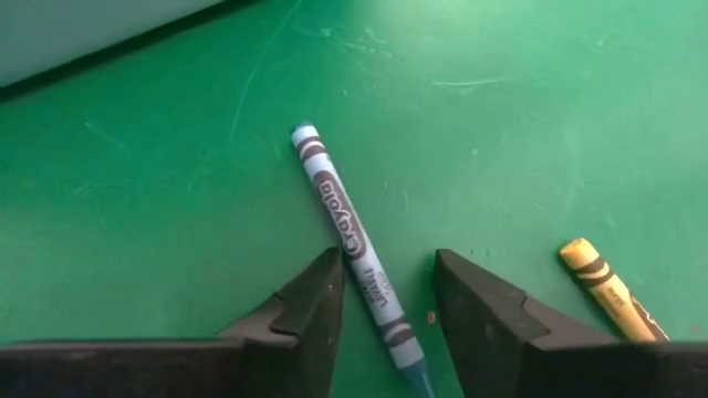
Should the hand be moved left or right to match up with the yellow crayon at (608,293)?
right
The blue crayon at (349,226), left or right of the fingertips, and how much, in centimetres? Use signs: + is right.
-1.2
